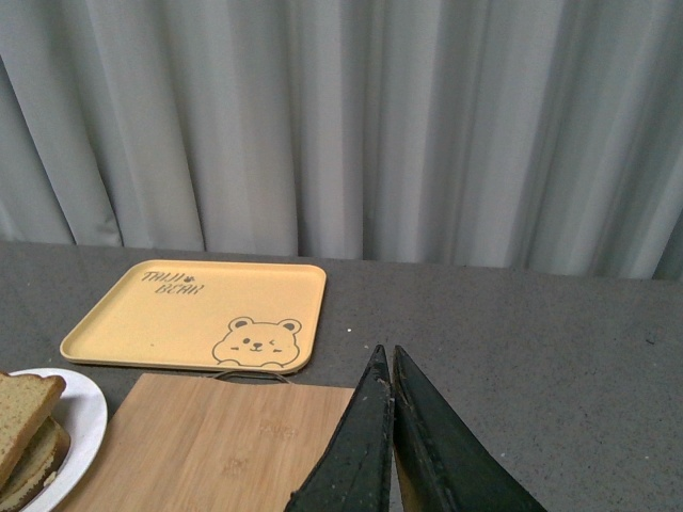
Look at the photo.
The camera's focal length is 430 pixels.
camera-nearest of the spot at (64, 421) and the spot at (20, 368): the spot at (64, 421)
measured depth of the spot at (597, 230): 64.1 centimetres
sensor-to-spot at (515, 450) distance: 39.4 centimetres
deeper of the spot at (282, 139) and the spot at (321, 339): the spot at (282, 139)
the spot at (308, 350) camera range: 49.7 centimetres
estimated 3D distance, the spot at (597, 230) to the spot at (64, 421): 72.4 centimetres
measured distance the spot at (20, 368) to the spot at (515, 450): 55.1 centimetres
